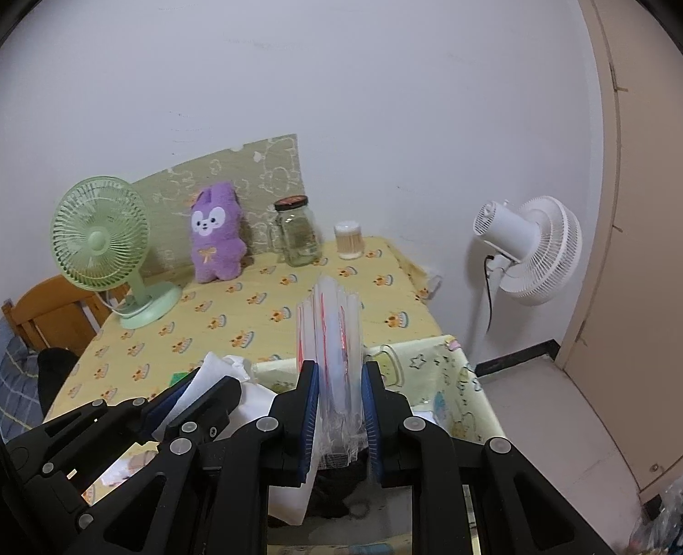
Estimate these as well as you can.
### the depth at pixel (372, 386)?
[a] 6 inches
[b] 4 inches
[b]

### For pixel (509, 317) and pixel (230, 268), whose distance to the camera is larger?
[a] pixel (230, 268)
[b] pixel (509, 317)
[b]

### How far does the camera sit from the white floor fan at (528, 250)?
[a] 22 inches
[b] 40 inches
[a]

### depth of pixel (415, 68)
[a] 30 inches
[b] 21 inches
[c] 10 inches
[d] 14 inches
[b]

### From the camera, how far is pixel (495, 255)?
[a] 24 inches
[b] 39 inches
[a]

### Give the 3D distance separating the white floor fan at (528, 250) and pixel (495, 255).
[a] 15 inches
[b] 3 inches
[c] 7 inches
[b]

